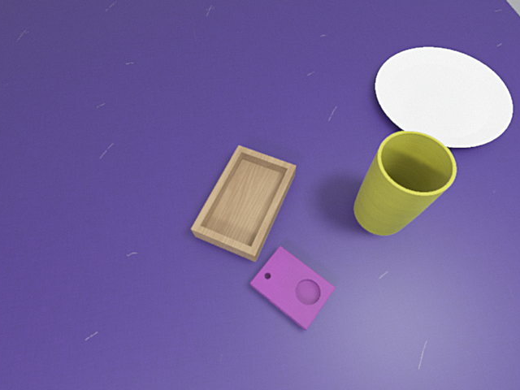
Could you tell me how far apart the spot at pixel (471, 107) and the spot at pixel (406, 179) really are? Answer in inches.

7 inches

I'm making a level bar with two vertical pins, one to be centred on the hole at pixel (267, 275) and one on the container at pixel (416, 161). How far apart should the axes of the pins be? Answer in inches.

5 inches

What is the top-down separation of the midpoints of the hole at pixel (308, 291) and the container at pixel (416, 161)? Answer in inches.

5 inches

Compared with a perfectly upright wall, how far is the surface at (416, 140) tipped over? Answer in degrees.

0°

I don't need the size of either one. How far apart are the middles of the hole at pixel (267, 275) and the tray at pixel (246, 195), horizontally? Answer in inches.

3 inches

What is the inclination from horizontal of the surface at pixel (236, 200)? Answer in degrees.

0°

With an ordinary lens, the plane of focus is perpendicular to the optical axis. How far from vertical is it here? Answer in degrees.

63°

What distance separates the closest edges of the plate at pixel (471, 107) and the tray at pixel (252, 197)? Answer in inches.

5 inches

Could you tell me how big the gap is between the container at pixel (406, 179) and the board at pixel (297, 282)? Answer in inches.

3 inches

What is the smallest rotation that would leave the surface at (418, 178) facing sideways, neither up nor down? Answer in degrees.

1°

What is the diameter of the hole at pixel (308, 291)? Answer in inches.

1 inch

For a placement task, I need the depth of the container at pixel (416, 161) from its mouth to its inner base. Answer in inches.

4 inches

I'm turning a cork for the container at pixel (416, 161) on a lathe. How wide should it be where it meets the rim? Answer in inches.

2 inches

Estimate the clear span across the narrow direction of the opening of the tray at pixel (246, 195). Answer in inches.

2 inches

